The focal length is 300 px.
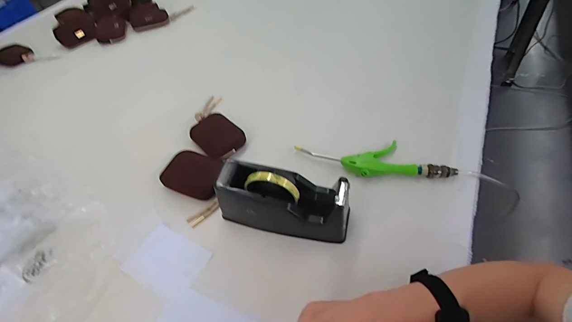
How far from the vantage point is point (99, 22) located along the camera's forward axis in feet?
2.98

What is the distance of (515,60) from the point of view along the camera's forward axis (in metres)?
1.64

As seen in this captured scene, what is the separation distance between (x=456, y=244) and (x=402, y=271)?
0.10m

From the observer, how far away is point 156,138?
60.2 centimetres

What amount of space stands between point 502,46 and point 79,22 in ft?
6.23

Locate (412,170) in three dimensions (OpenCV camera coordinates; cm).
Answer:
(21.7, 1.7, 52.0)

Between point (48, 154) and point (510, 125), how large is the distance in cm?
212.0

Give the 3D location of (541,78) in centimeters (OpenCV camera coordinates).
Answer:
(145.9, -47.2, 173.9)

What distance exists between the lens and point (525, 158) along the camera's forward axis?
5.434ft

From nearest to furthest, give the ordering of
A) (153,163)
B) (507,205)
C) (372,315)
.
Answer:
1. (372,315)
2. (153,163)
3. (507,205)

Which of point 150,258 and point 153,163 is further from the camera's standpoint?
point 153,163

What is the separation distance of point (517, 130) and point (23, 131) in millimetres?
2119

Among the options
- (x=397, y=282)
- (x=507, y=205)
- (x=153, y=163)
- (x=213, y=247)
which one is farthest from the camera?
(x=507, y=205)

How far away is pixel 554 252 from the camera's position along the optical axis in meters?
1.44

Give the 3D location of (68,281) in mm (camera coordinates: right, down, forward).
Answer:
(-329, 183, 460)

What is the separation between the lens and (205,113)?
66.6 centimetres

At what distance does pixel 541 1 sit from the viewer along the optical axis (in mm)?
1381

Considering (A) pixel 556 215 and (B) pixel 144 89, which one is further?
(A) pixel 556 215

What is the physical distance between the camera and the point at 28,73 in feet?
2.72

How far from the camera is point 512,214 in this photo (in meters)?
1.50

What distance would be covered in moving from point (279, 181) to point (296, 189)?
29 millimetres

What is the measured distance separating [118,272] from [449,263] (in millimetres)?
496

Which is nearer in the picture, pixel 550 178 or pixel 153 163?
pixel 153 163
